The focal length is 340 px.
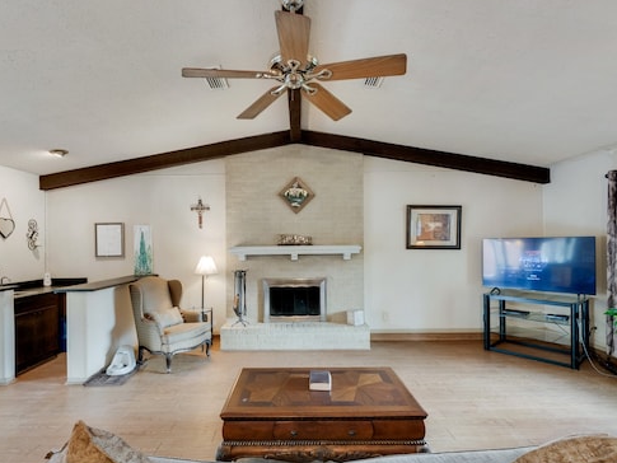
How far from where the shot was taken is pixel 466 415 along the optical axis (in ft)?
8.96

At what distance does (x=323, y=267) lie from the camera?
4864mm

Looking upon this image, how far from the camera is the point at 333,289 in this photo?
15.9ft

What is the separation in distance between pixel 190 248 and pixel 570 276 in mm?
4800

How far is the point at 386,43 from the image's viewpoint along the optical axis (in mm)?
2418

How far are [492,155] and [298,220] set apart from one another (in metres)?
2.73

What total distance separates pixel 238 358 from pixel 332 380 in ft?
6.82

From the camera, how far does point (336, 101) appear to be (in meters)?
2.49

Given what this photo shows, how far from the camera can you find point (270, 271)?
482 cm

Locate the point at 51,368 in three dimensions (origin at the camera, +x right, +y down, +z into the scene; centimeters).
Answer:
(-294, 156, 370)

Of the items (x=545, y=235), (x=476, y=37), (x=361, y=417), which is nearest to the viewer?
(x=361, y=417)

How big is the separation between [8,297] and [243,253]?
258cm

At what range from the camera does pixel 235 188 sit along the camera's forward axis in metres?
4.88

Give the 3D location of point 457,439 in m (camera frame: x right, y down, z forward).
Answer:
(1.03, 1.45, 2.38)

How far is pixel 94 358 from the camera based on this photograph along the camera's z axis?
344cm

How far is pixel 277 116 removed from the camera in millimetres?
4054

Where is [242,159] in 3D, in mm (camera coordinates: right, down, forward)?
(-972, -1036, 4912)

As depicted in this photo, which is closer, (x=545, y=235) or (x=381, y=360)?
(x=381, y=360)

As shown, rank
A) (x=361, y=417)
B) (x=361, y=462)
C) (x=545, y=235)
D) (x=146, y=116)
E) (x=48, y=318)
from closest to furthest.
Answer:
(x=361, y=462), (x=361, y=417), (x=146, y=116), (x=48, y=318), (x=545, y=235)

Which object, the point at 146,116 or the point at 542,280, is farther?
the point at 542,280

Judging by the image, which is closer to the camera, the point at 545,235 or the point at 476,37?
the point at 476,37

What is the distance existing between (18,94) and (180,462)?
2.96 m

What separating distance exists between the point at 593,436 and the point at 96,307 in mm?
3966
